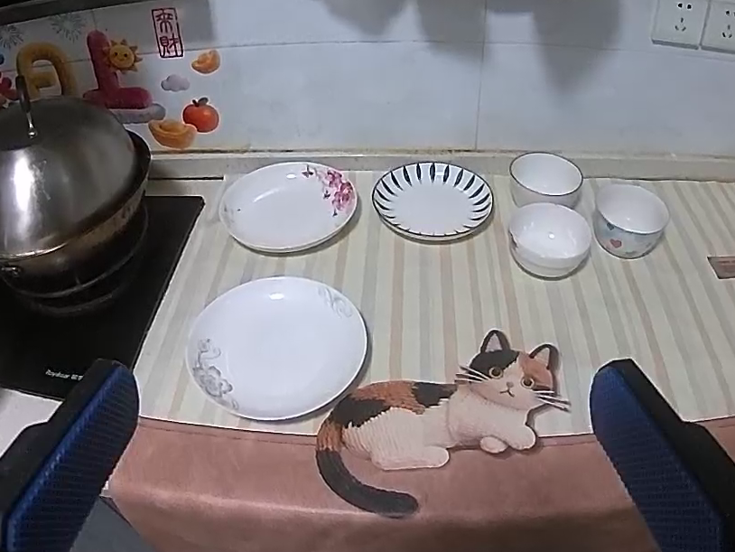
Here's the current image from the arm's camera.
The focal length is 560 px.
Is the width of the blue-striped plate seen at (432, 201) under 26 cm?

Yes.

The plain white plate seen at (277, 345) doesn't move. Which way, right or left, does the patterned bowl seen at (631, 219) need to travel in the image to reach it?

left

I need the plain white plate seen at (277, 345) at the blue-striped plate seen at (432, 201). Do I move it left or right in the picture?

right

For reaching the patterned bowl seen at (631, 219), does the plain white plate seen at (277, 345) go up or down in the picture?

up

Ignoring left and right, is the plain white bowl seen at (550, 239) up or down from the plain white plate seen at (277, 345) in the picture?

up

